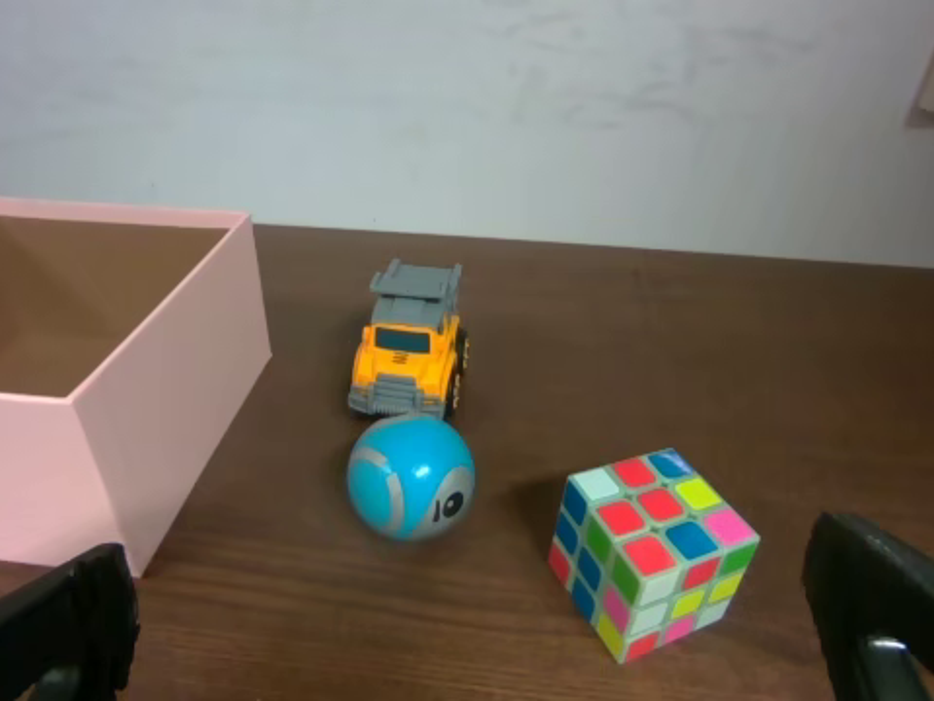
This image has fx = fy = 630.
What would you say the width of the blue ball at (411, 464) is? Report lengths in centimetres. Roughly 5.7 centimetres.
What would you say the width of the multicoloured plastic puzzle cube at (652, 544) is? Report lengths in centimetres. Roughly 7.5 centimetres.
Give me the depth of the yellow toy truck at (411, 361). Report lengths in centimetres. Estimated at 36.0 centimetres.
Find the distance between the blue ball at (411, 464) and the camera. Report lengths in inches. I'd estimate 10.9 inches.
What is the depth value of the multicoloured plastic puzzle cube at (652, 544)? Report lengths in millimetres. I'd say 238 millimetres.
